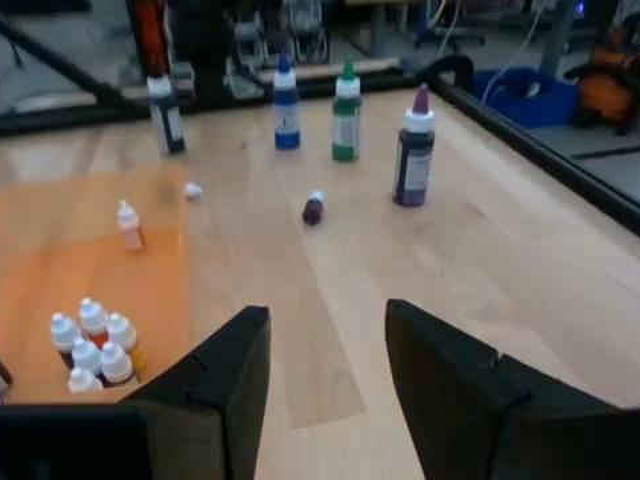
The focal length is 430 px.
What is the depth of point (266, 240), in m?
0.409
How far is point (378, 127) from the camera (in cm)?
61.1
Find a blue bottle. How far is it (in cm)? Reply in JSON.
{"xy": [287, 134], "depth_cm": 55.2}
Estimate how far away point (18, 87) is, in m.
3.031
